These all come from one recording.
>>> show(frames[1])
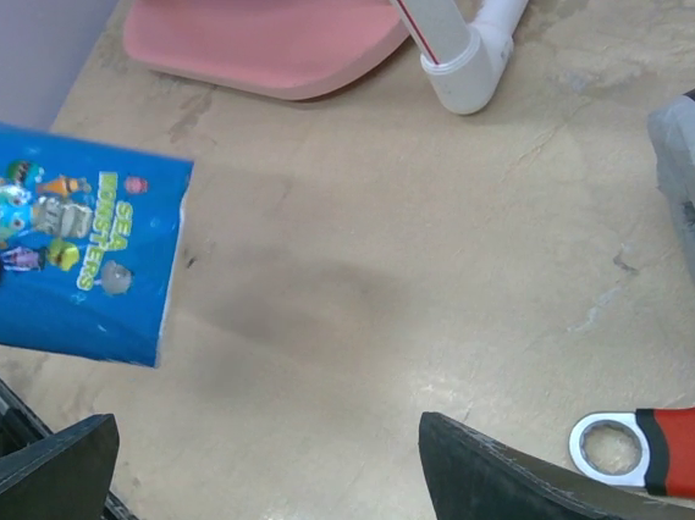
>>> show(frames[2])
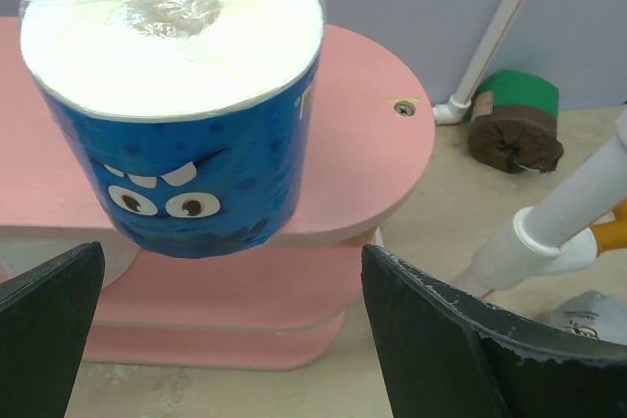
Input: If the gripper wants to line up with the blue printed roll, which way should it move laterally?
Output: left
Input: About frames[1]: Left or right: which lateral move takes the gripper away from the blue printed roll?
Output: right
